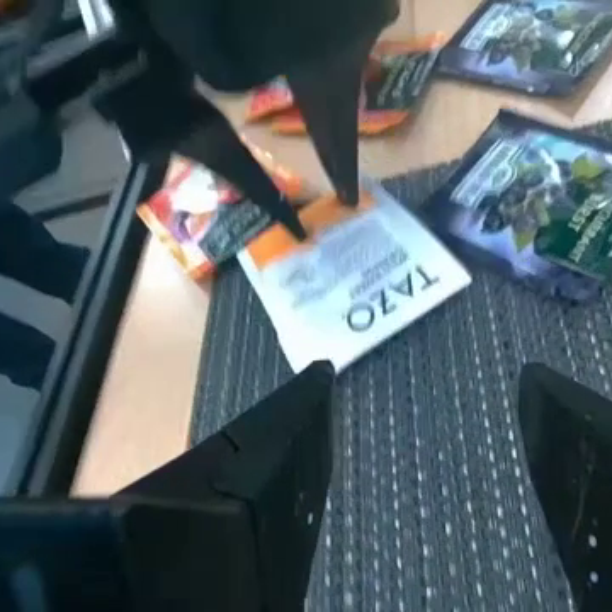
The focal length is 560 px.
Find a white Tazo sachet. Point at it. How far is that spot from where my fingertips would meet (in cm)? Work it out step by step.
Where the fingertips would meet: at (433, 400), depth ≈ 10.9 cm
White Tazo sachet: at (356, 288), depth ≈ 21.0 cm
Ahead = object depth - fingertip depth = 21.0 - 10.9 = 10.1 cm
Right of the fingertips ≈ -1.9 cm
Down from the fingertips ≈ -2.5 cm
Total distance = √(ahead² + right² + down²) = √(10.1² + (-1.9)² + (-2.5)²) = 10.6 cm
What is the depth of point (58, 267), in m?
1.30
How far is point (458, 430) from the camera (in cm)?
17.0
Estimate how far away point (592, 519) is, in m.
0.08
